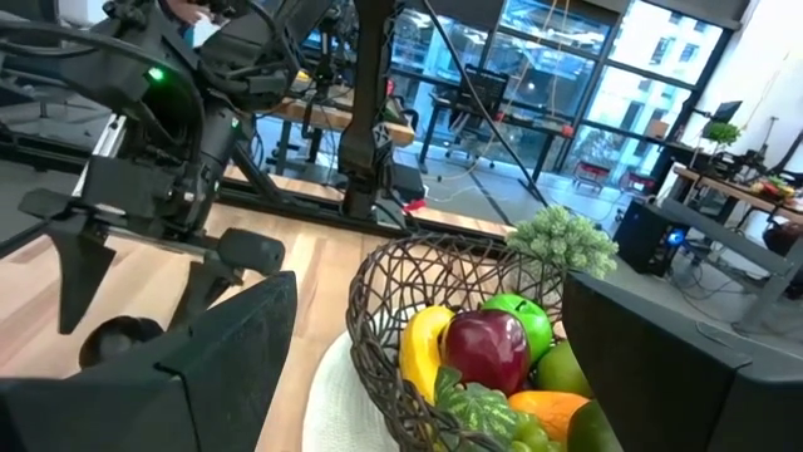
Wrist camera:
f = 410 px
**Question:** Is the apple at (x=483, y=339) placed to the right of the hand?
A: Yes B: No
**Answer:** A

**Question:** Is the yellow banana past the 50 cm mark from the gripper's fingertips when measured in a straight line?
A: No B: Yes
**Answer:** A

